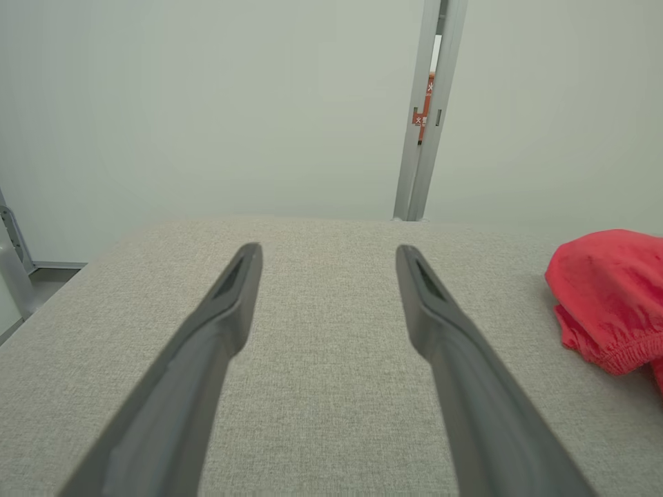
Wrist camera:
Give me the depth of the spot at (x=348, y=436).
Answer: 8.9 inches.
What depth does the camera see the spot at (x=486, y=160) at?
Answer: 31.0 inches.
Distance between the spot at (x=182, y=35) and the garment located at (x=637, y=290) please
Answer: ~30.9 inches
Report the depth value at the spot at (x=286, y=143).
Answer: It's roughly 29.4 inches from the lens.
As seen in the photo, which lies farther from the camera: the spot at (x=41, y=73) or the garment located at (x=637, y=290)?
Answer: The spot at (x=41, y=73), it's more distant.
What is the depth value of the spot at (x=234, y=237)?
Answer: 17.4 inches from the camera.
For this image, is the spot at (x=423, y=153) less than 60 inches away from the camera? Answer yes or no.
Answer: Yes
